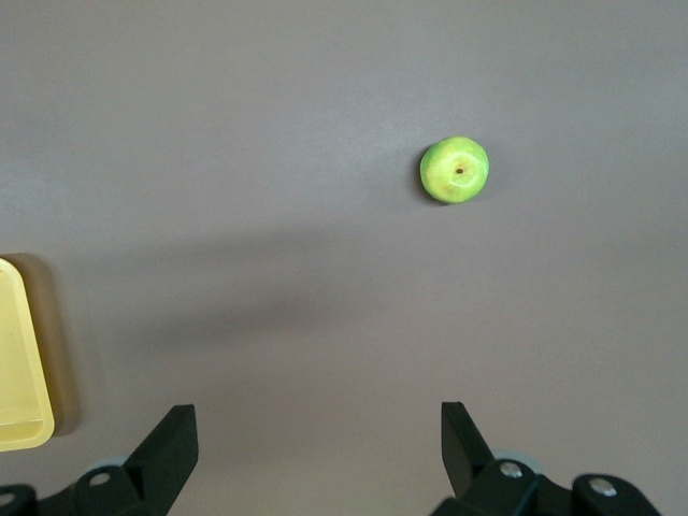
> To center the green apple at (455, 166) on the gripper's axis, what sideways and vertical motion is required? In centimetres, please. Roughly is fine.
14 to the right / 13 up
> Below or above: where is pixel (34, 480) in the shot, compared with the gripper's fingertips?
below
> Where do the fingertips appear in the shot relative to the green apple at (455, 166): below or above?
below
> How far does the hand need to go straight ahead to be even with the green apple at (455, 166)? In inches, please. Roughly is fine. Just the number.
14
